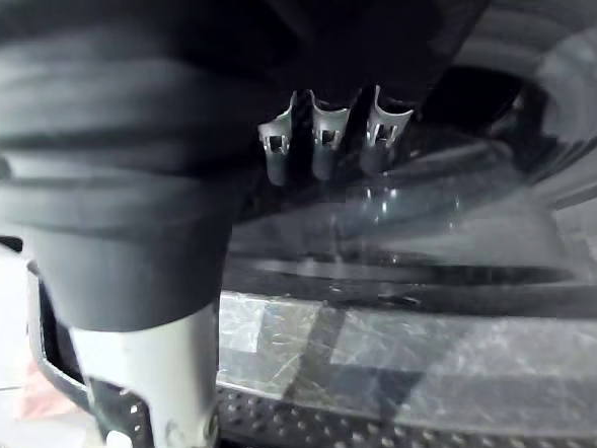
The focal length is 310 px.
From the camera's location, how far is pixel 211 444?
7.7 centimetres

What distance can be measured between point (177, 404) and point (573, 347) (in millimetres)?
199

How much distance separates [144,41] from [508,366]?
0.20m

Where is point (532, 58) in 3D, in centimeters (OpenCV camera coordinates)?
(9.6, -6.8, 12.8)

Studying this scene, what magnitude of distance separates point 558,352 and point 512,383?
1.28 inches

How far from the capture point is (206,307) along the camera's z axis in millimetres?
64

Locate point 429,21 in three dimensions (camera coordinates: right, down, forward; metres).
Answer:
(0.026, -0.040, 0.062)

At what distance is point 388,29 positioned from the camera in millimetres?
63

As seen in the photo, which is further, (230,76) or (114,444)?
(114,444)

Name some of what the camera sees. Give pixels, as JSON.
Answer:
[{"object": "door glass", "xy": [429, 244]}]

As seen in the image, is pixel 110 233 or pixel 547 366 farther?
pixel 547 366

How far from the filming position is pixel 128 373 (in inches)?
2.38

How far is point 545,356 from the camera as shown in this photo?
16.1 cm

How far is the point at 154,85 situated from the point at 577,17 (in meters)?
0.15

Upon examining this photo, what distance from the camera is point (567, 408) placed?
0.490ft

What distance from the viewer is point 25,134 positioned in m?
0.04

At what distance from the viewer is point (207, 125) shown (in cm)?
4.5

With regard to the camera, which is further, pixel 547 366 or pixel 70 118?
pixel 547 366
